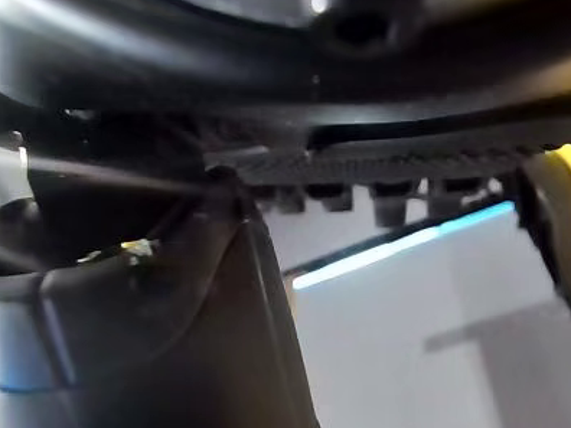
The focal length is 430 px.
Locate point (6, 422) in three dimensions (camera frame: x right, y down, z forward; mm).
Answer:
(-43, 32, 68)

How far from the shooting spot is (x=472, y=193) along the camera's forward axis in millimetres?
91

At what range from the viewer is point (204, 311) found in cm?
7.0

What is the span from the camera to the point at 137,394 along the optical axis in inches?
2.58

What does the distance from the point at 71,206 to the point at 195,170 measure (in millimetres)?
21

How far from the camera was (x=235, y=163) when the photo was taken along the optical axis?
0.276 ft

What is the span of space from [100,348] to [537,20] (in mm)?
71

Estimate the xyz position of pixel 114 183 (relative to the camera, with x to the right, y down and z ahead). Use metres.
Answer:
(-0.028, -0.005, 0.075)

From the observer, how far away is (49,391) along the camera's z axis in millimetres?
65

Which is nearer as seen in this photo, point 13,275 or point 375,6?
point 375,6

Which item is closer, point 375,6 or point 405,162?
point 375,6

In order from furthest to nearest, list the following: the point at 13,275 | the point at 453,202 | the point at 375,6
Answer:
the point at 453,202 → the point at 13,275 → the point at 375,6

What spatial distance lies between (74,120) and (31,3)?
0.83 inches

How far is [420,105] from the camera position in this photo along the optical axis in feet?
0.201

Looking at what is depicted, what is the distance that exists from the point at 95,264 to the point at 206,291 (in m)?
0.017

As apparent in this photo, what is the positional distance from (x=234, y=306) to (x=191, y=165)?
25mm

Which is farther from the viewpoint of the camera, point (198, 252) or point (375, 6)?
point (198, 252)

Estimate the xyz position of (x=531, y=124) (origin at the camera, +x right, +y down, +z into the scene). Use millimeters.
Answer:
(38, -14, 66)

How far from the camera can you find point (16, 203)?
8.2 centimetres

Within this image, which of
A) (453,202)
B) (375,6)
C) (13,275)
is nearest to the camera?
(375,6)

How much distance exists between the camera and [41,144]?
0.247ft

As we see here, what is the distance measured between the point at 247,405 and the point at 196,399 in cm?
1.0

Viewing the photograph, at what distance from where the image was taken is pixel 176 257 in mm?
69
